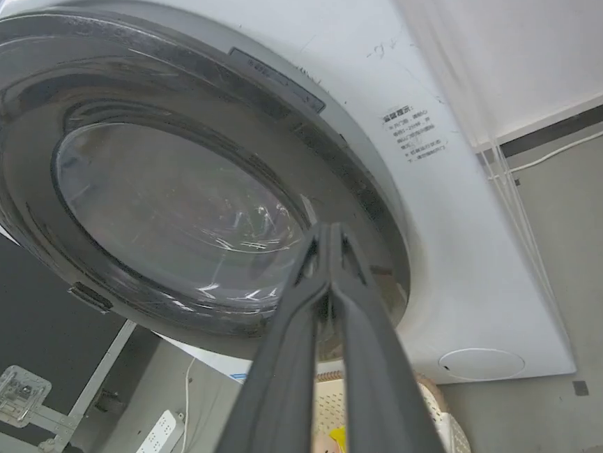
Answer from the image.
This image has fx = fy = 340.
door in frame - Yes.
the surface at (190,310) to the surface at (525,377) straight line - 497 millimeters.
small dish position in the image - Not found.
